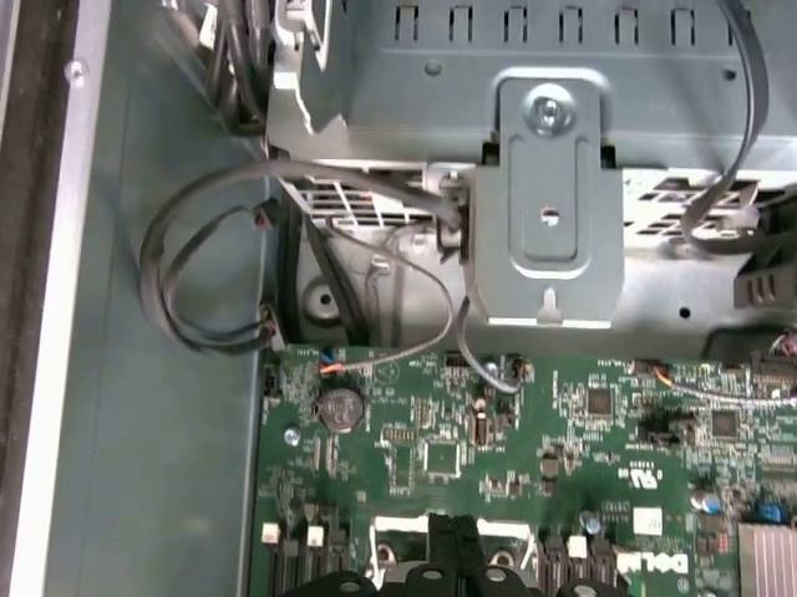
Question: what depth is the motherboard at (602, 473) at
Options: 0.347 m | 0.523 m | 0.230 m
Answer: 0.230 m

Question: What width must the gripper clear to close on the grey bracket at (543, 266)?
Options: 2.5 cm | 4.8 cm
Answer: 4.8 cm

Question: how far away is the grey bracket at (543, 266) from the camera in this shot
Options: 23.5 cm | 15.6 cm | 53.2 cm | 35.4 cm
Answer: 15.6 cm

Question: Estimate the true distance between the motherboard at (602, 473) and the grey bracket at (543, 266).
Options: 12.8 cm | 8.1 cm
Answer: 12.8 cm

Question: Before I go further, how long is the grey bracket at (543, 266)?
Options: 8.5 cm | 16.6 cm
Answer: 8.5 cm

